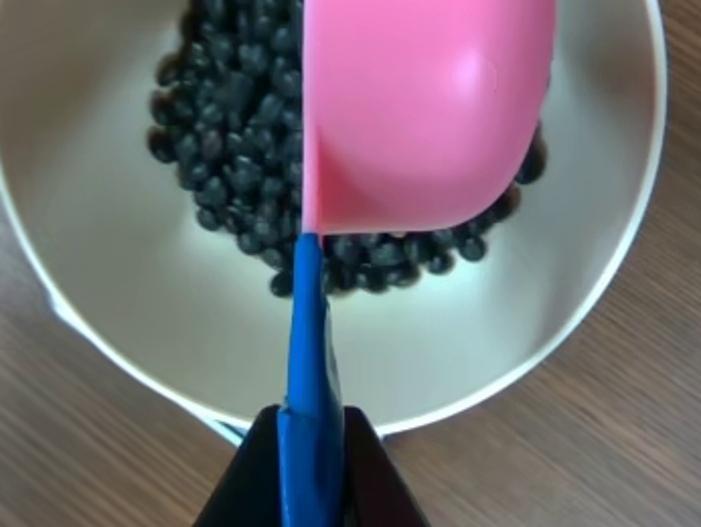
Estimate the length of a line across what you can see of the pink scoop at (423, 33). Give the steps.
Physical size ≈ 4.0 cm
Edge pixels: (304, 33), (554, 33)
Size in pixels = 554 - 304 = 250 px
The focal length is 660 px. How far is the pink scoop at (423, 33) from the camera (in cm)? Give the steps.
Depth = focal length * physical size / size in pixels = 660 * 4.0 / 250 = 10.6 cm
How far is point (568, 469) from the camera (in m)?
0.260
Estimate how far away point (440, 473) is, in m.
0.275
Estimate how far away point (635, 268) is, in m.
0.240
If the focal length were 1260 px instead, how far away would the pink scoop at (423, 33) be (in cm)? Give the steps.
Depth = focal length * physical size / size in pixels = 1260 * 4.0 / 250 = 20.2 cm
